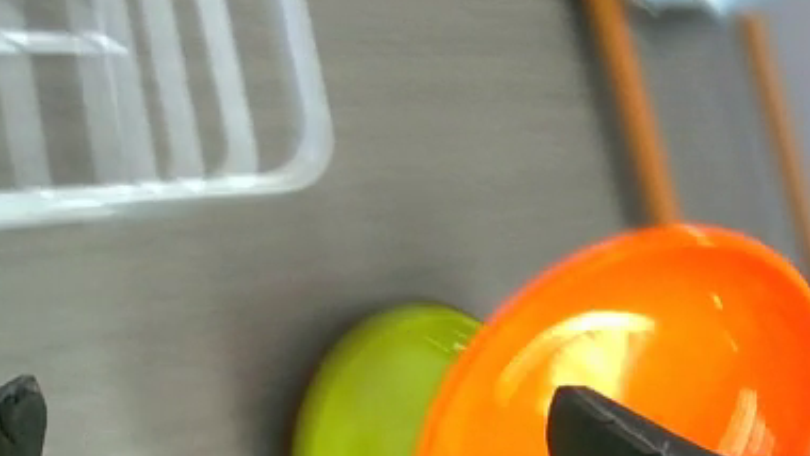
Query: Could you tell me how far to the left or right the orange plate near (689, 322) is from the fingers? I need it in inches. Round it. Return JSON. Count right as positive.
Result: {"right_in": 5}
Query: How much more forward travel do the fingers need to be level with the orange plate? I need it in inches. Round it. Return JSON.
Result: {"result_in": 4}
